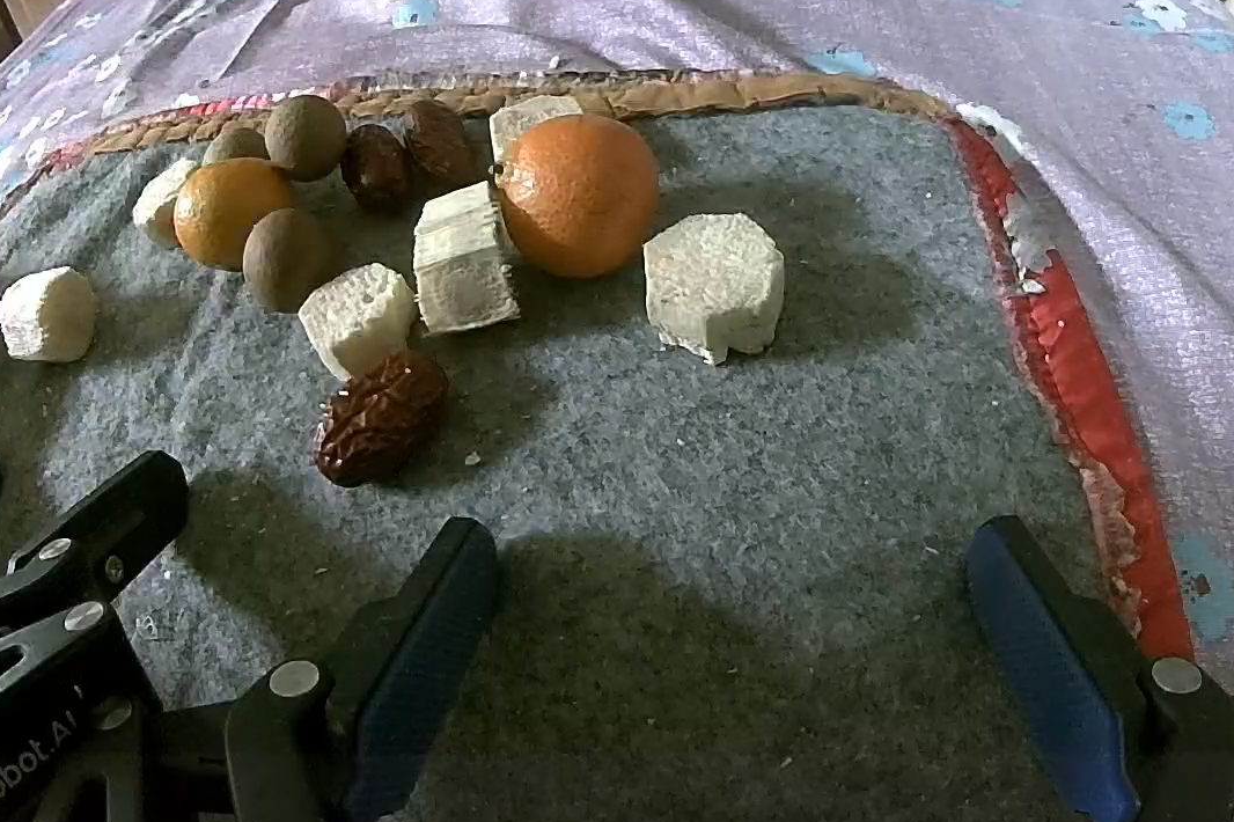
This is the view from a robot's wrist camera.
Would you mind estimating how wide the orange near 577,183 is?
[A] 2 cm [B] 6 cm [C] 1 cm [D] 3 cm
Answer:
[D] 3 cm
